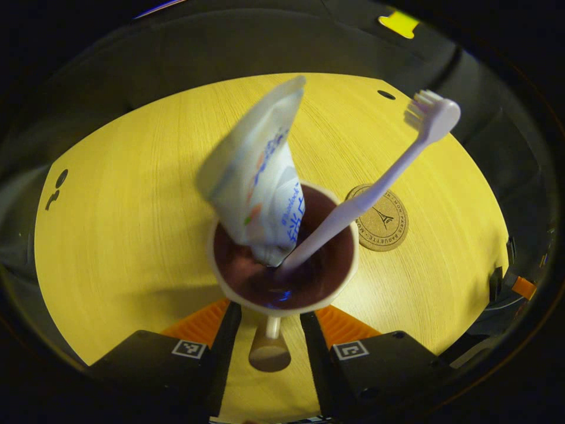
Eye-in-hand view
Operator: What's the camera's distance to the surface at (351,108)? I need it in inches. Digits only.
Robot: 11.7
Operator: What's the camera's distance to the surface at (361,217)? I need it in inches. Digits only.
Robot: 8.0
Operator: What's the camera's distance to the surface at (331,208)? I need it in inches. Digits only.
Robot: 4.0
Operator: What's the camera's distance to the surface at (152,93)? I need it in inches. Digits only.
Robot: 9.9
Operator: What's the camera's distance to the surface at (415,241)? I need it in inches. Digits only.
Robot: 7.8
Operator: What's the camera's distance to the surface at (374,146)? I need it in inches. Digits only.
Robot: 10.1
